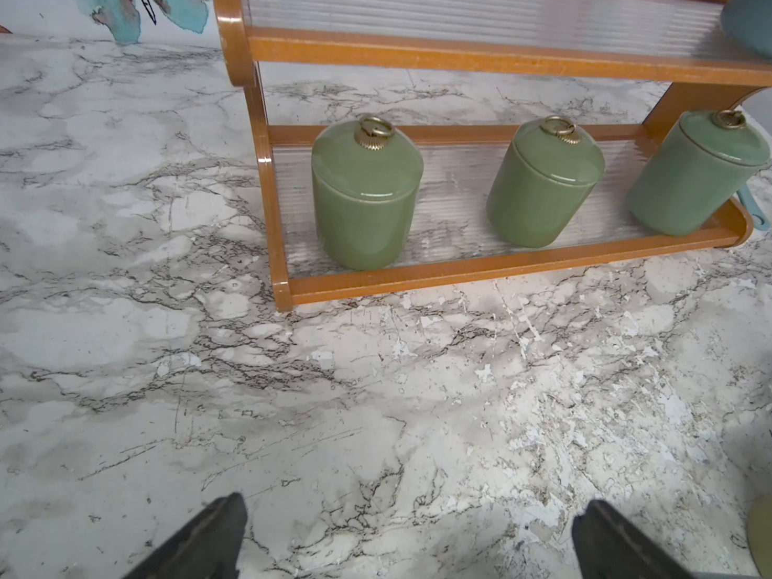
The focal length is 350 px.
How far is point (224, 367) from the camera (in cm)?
24.4
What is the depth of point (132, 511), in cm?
19.8
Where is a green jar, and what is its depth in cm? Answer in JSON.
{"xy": [365, 159], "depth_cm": 21.9}
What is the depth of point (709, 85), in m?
0.385
